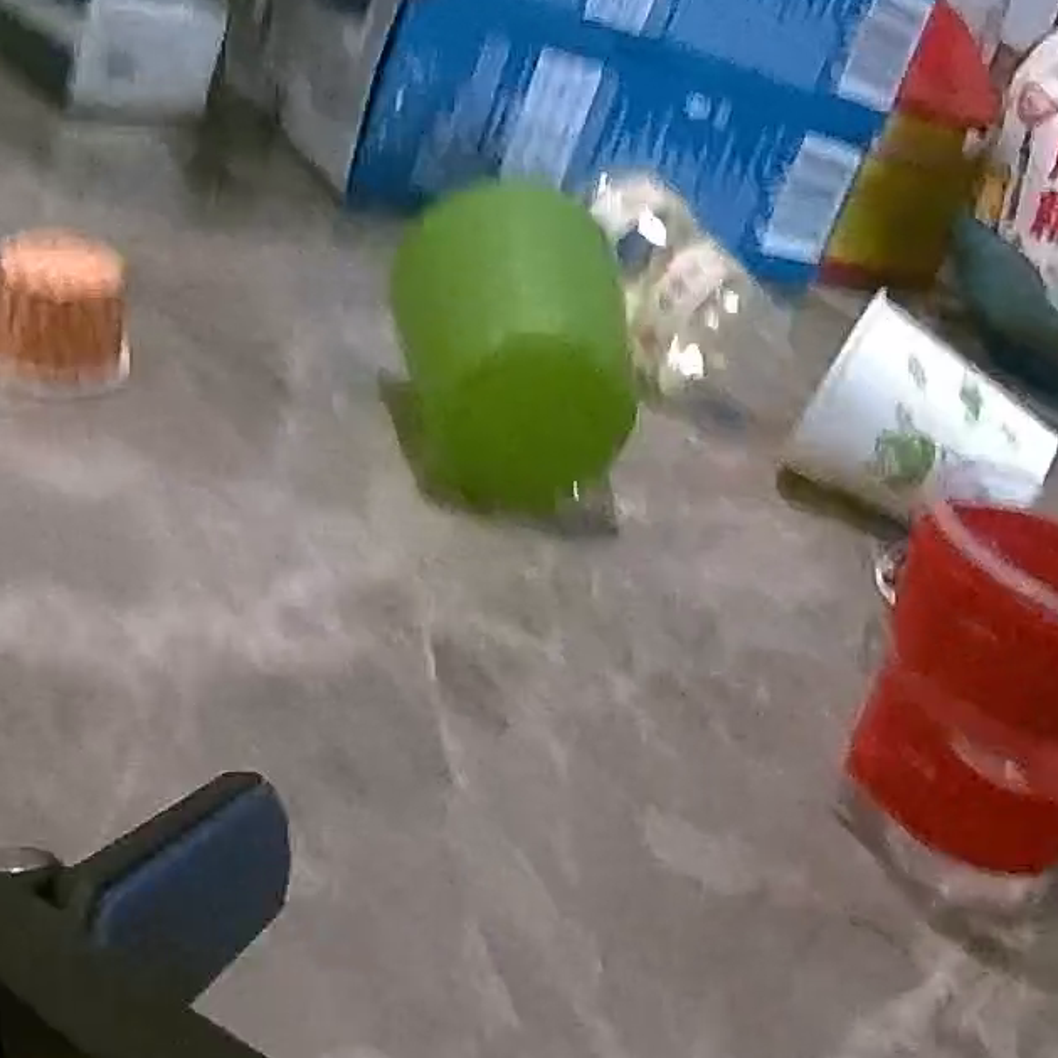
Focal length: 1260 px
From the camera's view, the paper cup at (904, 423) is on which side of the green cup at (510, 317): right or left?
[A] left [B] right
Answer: B
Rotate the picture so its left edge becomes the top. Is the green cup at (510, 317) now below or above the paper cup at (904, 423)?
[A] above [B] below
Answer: A
